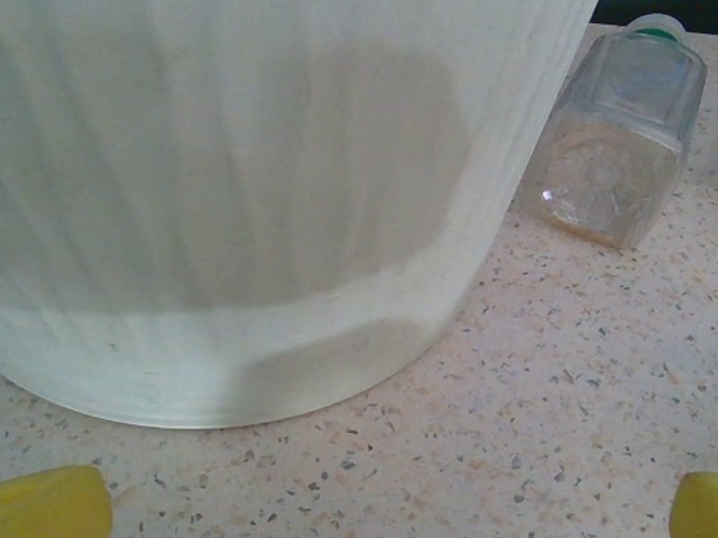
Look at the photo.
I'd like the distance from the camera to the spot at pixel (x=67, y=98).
Roughly 3.3 inches
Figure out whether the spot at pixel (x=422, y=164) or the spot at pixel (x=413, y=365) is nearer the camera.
The spot at pixel (x=422, y=164)
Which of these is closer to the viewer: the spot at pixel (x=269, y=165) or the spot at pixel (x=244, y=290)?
The spot at pixel (x=269, y=165)
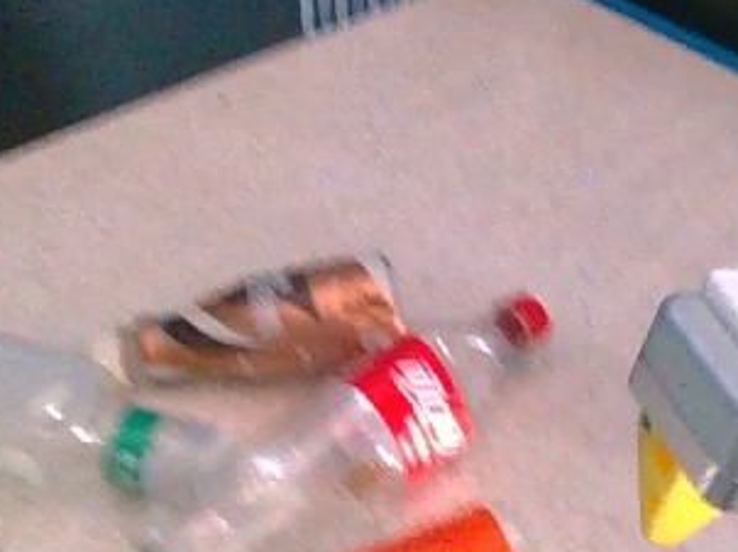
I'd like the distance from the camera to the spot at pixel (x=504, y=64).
Roughly 31.6 inches
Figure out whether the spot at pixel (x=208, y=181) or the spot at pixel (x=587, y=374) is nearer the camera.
The spot at pixel (x=587, y=374)
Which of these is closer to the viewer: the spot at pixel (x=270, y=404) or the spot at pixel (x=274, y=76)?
The spot at pixel (x=270, y=404)
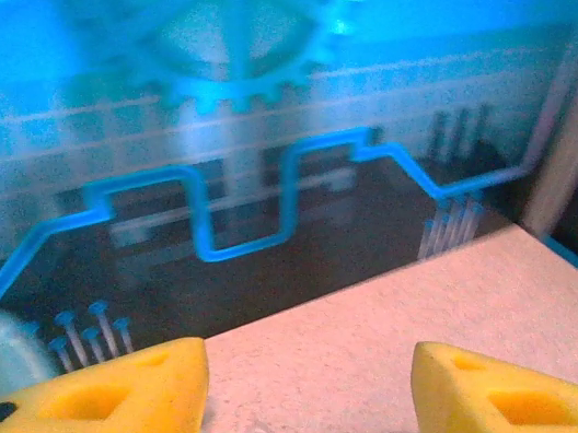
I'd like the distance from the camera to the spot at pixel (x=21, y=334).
Roughly 11.1 inches
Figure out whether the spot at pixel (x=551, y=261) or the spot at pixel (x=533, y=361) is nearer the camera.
The spot at pixel (x=533, y=361)
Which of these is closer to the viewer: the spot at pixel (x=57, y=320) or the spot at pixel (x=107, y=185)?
The spot at pixel (x=107, y=185)
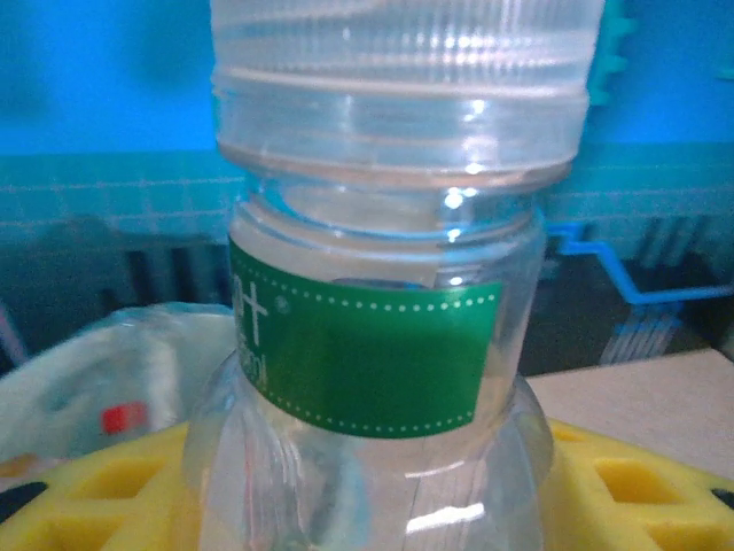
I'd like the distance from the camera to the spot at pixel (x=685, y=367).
Roughly 31.4 inches
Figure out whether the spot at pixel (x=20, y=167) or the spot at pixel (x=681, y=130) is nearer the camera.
The spot at pixel (x=20, y=167)
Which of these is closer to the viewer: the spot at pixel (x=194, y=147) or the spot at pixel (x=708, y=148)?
The spot at pixel (x=194, y=147)
